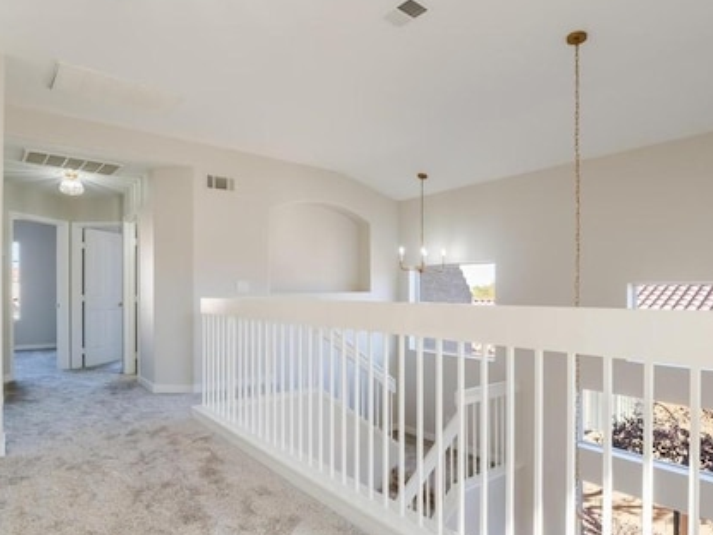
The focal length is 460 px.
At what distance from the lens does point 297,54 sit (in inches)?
144

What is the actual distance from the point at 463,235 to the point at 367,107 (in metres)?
2.63

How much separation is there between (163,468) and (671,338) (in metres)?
2.81

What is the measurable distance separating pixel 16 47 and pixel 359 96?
96.7 inches

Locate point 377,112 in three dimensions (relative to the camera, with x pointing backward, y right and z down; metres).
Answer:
(-4.63, 0.24, -1.49)

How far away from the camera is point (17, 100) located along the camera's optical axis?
4478 mm

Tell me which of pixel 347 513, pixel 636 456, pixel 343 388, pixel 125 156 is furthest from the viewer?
pixel 125 156

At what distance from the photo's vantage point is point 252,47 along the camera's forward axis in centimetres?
359

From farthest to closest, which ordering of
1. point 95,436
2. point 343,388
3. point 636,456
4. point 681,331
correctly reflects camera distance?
point 636,456, point 95,436, point 343,388, point 681,331

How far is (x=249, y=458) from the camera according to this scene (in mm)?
2896

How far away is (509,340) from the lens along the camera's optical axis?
1.46 m

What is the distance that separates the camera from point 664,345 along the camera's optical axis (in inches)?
41.9

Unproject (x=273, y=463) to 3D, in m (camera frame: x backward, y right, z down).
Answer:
(-2.67, -0.47, 1.15)

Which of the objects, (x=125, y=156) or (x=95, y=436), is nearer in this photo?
(x=95, y=436)

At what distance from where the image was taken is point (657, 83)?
11.7 ft

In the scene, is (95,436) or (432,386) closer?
(95,436)

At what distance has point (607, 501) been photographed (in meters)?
1.19

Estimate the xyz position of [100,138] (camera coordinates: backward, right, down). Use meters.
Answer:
(-4.96, -2.47, -1.24)

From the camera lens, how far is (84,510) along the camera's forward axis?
2.32 metres

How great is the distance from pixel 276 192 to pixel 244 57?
97.4 inches

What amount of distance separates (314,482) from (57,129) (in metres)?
4.21

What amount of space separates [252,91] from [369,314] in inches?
117

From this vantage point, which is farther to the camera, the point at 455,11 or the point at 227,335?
the point at 227,335
